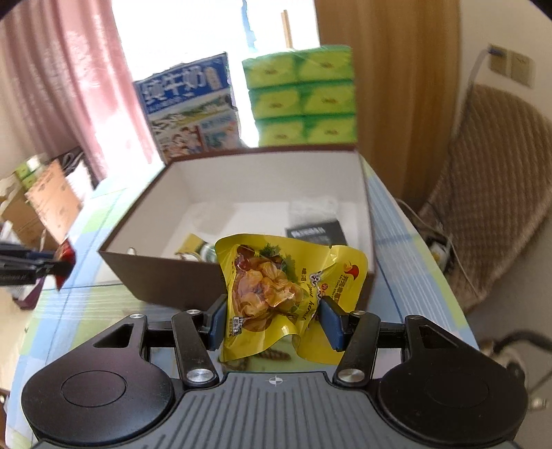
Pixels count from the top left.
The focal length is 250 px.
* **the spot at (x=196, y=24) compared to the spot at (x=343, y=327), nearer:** spot at (x=343, y=327)
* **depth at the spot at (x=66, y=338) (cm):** 32.6
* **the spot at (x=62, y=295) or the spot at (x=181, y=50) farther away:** spot at (x=181, y=50)
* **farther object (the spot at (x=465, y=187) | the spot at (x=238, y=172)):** spot at (x=465, y=187)
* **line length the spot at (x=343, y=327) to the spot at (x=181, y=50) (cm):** 183.9
